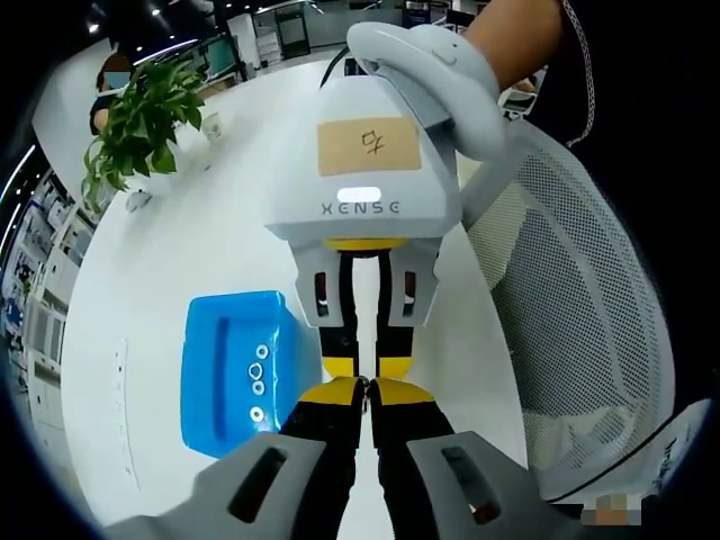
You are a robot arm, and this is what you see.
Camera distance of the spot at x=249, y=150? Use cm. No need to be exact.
Approximately 46 centimeters.

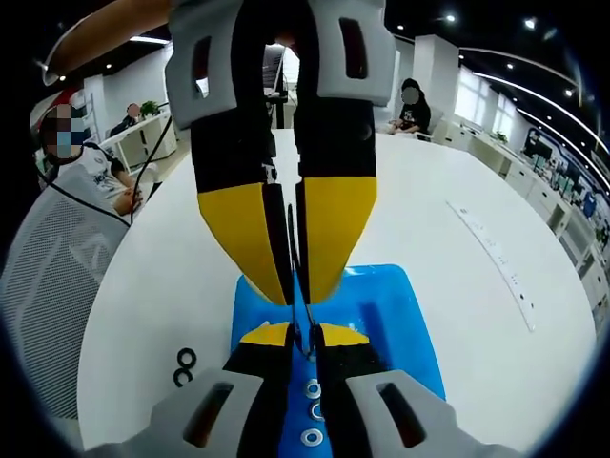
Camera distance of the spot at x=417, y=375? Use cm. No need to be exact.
Approximately 9 centimeters.

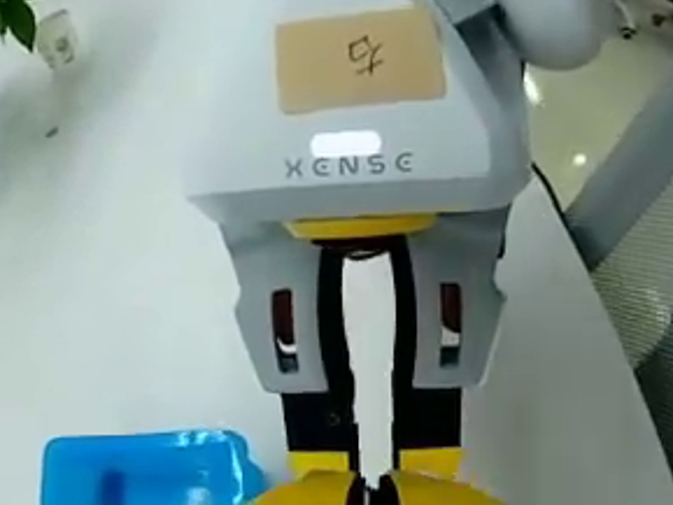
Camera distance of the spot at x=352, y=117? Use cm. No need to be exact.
Approximately 7 centimeters.

